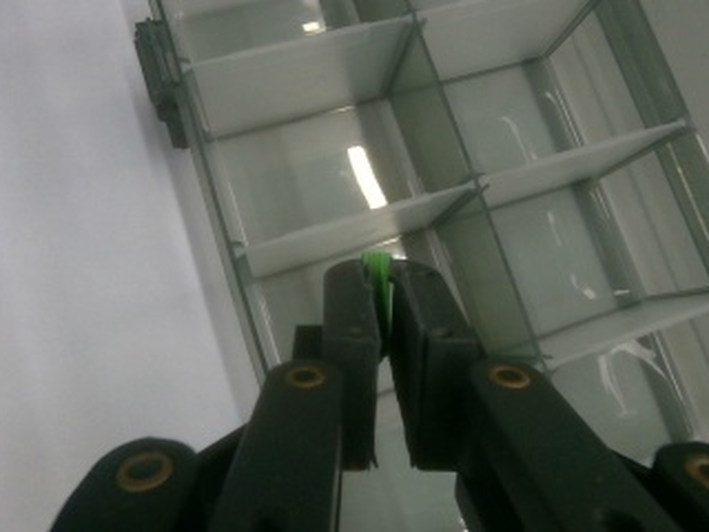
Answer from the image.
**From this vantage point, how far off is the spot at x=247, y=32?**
Its depth is about 16.5 cm.

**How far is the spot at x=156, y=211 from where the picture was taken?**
Close to 15.2 cm.

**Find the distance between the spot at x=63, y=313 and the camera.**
Somewhere near 14.3 cm.

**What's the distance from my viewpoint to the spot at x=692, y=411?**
16.7 cm or so.

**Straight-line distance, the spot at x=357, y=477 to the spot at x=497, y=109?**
The distance is about 13.3 cm.

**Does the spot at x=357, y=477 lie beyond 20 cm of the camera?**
no

